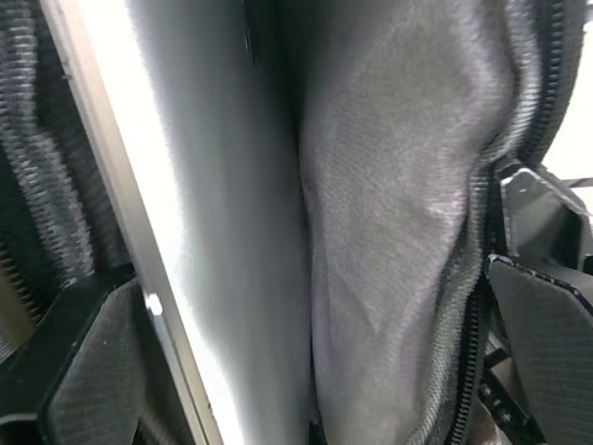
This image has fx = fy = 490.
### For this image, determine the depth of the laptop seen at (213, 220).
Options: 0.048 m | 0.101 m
0.101 m

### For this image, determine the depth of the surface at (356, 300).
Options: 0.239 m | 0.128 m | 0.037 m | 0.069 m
0.128 m

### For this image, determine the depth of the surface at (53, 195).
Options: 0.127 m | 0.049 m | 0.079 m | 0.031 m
0.079 m

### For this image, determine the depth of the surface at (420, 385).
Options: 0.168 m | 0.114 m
0.114 m

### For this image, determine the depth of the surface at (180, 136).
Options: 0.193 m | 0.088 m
0.088 m

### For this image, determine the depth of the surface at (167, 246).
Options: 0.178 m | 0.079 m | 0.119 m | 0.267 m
0.079 m

